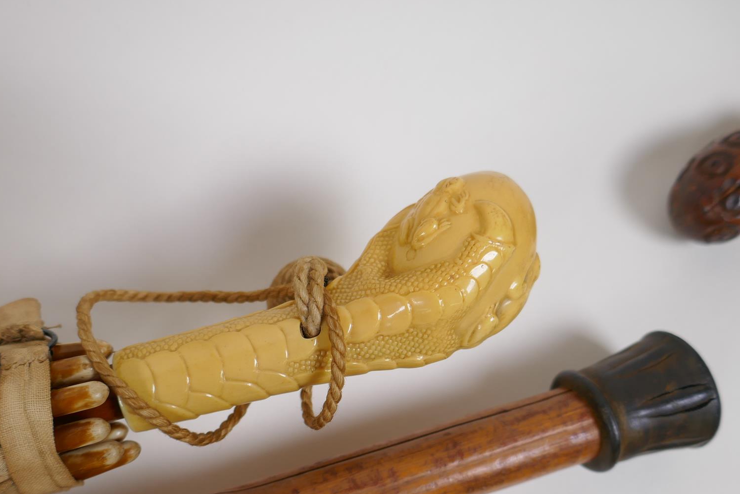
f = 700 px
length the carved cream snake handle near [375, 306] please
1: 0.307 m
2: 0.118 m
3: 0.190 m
2: 0.118 m

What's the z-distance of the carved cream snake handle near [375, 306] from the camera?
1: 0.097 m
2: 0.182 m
2: 0.182 m

